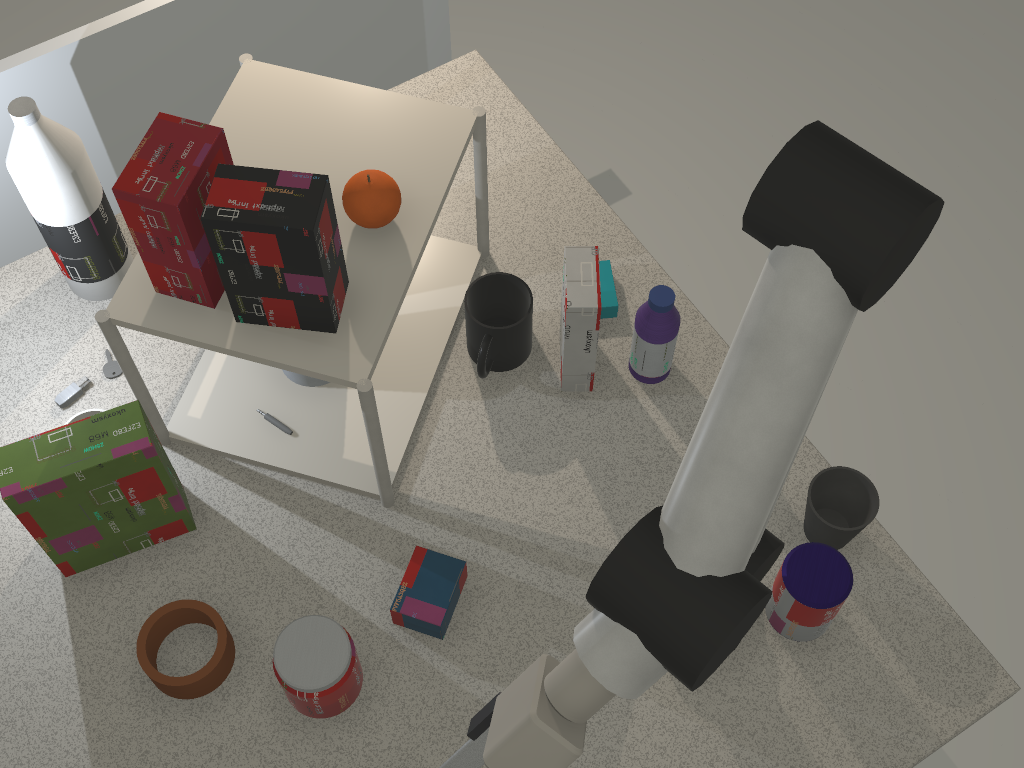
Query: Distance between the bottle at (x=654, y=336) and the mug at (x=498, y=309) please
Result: The distance is about 0.7 feet.
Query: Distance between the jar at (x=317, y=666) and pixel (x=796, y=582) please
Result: The distance is about 1.6 feet.
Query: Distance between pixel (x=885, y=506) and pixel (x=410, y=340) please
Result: The distance is about 3.2 feet.
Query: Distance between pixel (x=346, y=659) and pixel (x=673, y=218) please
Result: The distance is about 4.6 feet.
